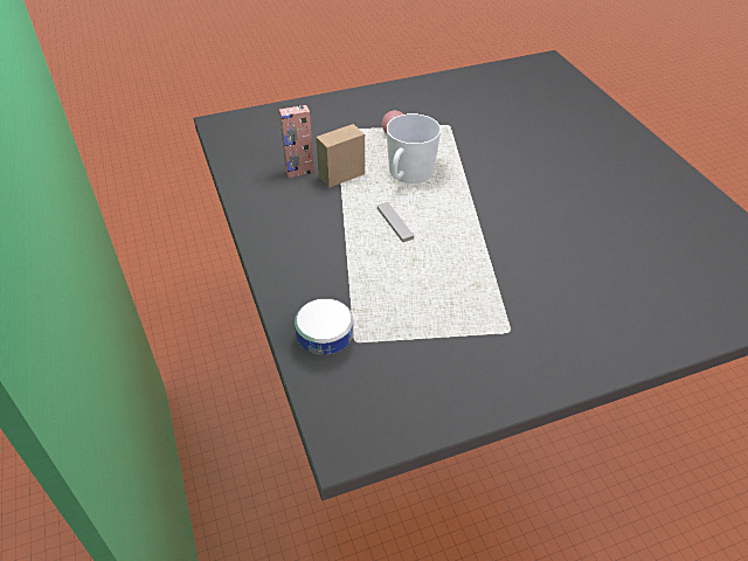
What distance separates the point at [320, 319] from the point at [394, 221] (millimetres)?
275
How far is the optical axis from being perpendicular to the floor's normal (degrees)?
45
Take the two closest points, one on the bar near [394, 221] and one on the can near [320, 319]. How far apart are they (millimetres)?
193
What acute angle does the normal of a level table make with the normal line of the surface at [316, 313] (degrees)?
0
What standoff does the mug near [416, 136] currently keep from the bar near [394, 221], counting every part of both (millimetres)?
47
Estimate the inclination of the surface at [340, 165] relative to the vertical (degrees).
0
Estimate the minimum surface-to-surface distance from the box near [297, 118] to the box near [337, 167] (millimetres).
16
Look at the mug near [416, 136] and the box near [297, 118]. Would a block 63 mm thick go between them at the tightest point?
yes
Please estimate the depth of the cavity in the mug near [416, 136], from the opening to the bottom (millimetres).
86
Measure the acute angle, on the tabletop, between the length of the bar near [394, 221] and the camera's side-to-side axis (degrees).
65
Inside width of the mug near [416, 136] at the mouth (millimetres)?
95
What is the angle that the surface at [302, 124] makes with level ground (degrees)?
90
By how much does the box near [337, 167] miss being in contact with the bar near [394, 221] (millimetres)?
97
